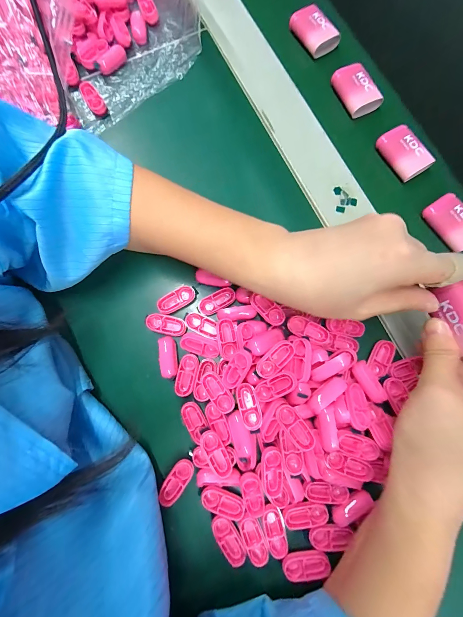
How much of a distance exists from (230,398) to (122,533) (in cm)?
10.7

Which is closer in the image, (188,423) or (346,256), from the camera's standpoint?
(346,256)

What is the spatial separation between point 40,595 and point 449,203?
16.08 inches

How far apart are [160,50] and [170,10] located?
1.70 inches

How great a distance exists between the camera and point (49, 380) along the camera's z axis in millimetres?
184

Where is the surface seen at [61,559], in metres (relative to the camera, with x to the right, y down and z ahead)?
(-0.098, 0.144, 0.161)

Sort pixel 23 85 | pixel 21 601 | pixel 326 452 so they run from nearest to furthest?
pixel 21 601
pixel 326 452
pixel 23 85

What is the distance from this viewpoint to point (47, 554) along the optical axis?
0.525 ft

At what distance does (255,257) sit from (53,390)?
0.162 metres

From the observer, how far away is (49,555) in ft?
0.525

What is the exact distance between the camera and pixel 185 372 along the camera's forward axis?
23.0cm

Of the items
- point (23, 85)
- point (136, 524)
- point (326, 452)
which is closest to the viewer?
point (136, 524)

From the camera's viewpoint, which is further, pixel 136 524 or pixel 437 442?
pixel 136 524

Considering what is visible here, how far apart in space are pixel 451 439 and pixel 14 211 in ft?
0.942

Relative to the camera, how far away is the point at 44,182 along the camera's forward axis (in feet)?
0.540

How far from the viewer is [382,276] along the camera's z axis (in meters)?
0.154

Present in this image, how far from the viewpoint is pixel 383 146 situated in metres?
0.268

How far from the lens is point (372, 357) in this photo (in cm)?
23.4

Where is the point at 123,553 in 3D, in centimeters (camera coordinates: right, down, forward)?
(-6.6, 14.7, 16.9)

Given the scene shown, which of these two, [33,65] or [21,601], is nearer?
[21,601]

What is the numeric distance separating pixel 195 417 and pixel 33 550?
119 mm

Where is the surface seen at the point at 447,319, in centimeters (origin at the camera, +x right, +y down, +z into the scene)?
(14.2, 0.7, 18.3)

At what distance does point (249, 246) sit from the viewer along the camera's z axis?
0.181 metres
